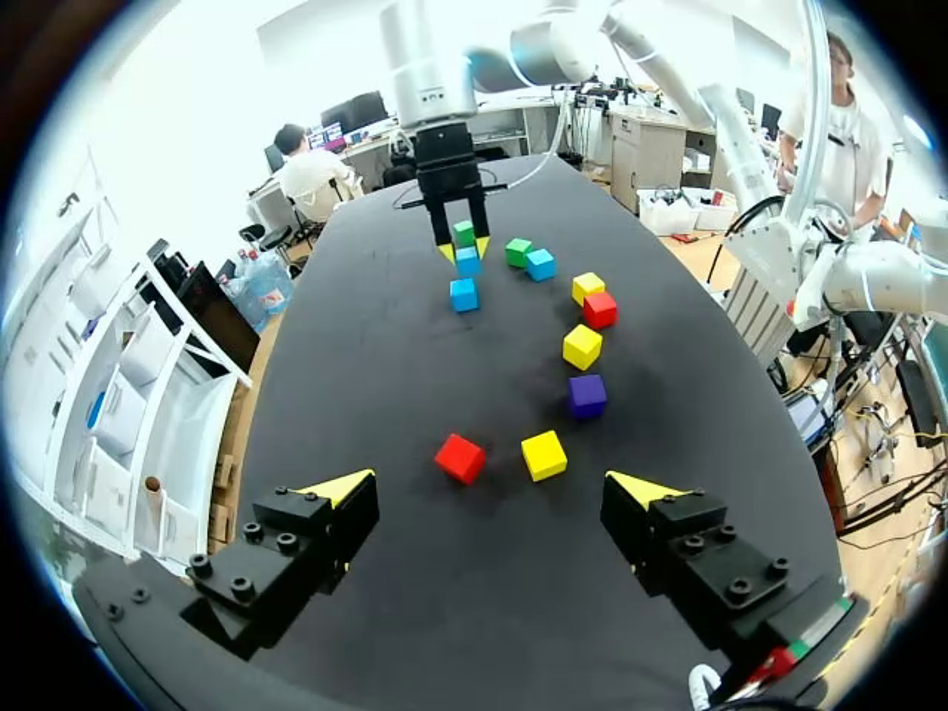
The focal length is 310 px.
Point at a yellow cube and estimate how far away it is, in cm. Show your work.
Location: (544, 455)
Edge pixels: (526, 462), (562, 449)
Apparent span = √((562 - 526)² + (462 - 449)²) = 38 px
Physical span ≈ 3.2 cm
Distance = focal length × physical span / apparent span = 310 × 3.2 / 38 = 26.1 cm
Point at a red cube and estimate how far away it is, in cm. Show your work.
Location: (459, 458)
Edge pixels: (451, 474), (470, 442)
Apparent span = √((470 - 451)² + (474 - 442)²) = 37 px
Physical span ≈ 3.2 cm
Distance = focal length × physical span / apparent span = 310 × 3.2 / 37 = 26.8 cm
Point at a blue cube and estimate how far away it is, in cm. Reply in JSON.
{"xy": [462, 288], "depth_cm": 39.0}
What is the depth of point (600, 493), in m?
0.243
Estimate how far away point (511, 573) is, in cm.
21.3
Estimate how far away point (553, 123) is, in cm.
232.7
